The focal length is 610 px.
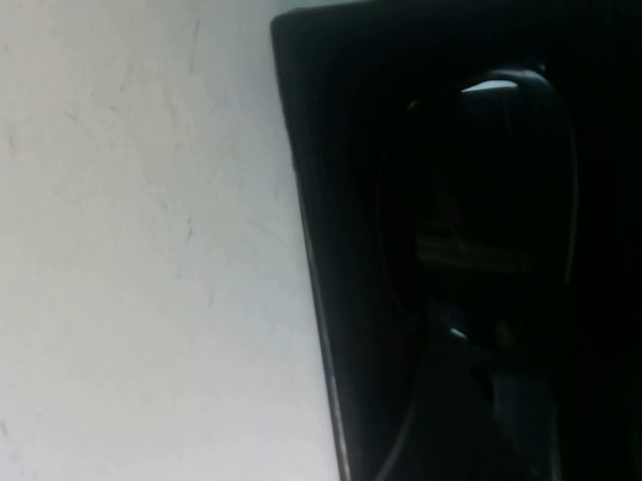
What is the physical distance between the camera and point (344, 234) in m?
0.14

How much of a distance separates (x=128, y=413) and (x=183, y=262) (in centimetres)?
4.3

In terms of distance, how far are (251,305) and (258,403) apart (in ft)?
0.09

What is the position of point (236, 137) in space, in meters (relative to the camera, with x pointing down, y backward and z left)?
(-0.028, -0.147, 0.020)

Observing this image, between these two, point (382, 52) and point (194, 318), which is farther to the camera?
point (194, 318)

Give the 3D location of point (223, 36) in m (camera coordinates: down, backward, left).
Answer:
(-0.051, -0.144, 0.022)

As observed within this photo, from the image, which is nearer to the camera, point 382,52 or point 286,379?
point 382,52

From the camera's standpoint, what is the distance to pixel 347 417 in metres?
0.15

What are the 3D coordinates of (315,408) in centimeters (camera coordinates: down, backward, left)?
(4.0, -15.9, 0.1)

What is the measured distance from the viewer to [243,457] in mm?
162

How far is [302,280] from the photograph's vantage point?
153 millimetres

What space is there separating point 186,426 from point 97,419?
0.02 m

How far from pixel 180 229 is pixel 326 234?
0.04 metres

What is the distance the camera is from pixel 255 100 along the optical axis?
14.6cm

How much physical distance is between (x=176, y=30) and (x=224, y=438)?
103 millimetres

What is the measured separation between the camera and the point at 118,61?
0.15m

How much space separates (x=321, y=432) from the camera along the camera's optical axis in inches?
6.29

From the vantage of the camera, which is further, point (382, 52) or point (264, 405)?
point (264, 405)

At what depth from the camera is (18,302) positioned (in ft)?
0.51

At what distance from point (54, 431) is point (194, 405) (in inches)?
1.48

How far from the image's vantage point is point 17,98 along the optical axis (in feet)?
0.48
